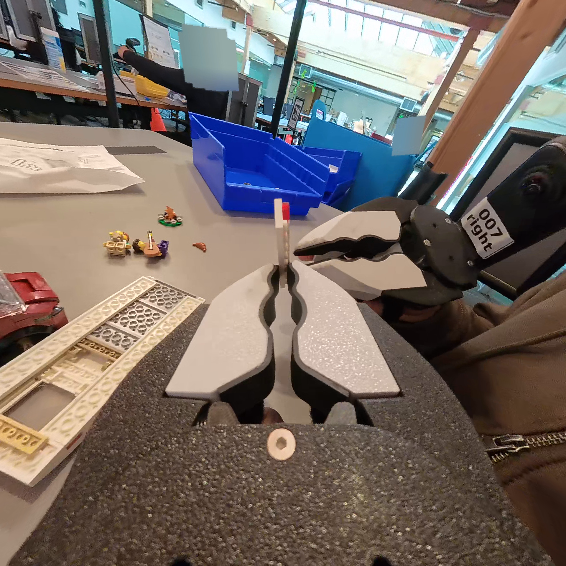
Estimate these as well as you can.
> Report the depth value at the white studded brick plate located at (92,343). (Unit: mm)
169 mm
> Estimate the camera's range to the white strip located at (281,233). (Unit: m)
0.107 m
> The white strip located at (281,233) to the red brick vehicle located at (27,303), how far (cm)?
17.2 cm
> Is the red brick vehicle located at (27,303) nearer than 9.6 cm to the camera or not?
nope
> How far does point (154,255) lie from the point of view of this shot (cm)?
26.0 cm
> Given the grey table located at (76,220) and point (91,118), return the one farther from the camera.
point (91,118)
